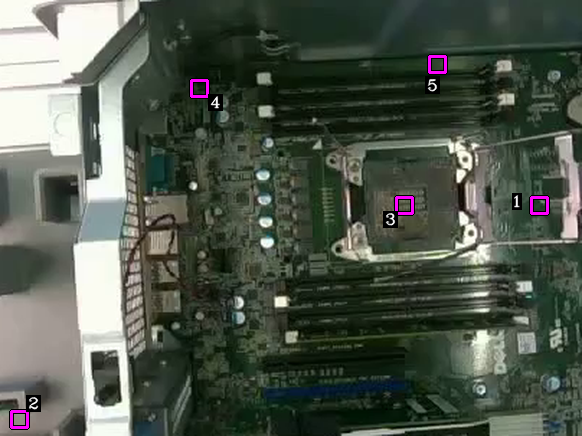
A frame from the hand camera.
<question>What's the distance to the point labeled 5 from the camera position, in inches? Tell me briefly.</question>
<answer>The point labeled 5 sits about 14.5 inches away.</answer>
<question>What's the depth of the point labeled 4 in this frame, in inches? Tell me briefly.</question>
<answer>Its depth is about 14.2 inches.</answer>
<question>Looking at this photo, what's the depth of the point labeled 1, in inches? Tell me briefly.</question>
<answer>Looks like 14.6 inches.</answer>
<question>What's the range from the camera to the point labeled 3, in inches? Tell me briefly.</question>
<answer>The point labeled 3 sits about 14.3 inches away.</answer>
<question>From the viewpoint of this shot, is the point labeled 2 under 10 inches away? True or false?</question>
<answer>false</answer>
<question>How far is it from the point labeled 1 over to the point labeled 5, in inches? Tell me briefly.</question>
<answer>About 4.4 inches apart.</answer>
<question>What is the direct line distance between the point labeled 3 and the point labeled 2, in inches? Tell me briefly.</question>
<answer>I'd say 11.0 inches.</answer>
